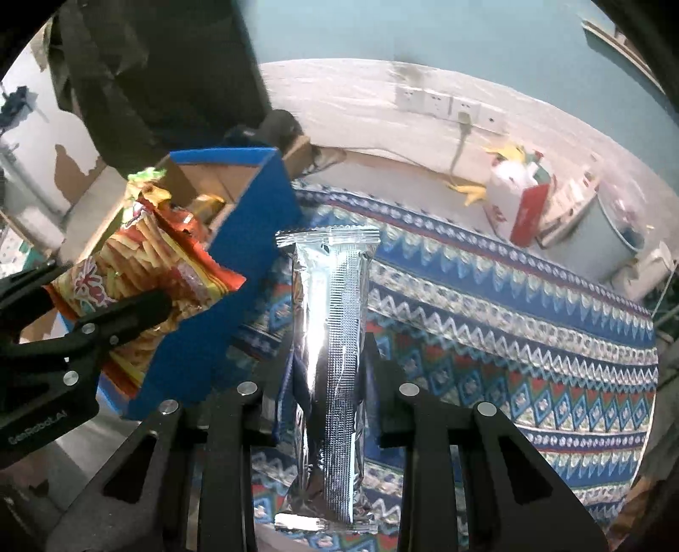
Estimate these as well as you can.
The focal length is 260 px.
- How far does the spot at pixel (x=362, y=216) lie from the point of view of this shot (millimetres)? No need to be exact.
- Roughly 318 mm from the viewpoint.
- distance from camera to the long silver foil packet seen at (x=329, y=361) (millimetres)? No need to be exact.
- Around 99 mm.
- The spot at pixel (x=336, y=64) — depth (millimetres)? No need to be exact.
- 629 mm, roughly.
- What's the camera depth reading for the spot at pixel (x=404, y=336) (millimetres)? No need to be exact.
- 261 mm from the camera.
